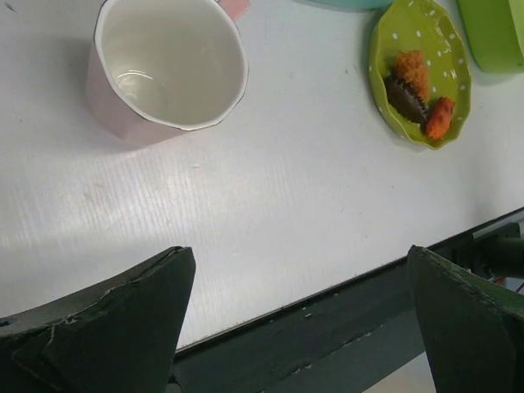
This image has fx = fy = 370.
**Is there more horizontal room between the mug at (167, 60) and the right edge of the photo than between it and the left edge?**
yes

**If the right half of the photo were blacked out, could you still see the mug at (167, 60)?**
yes

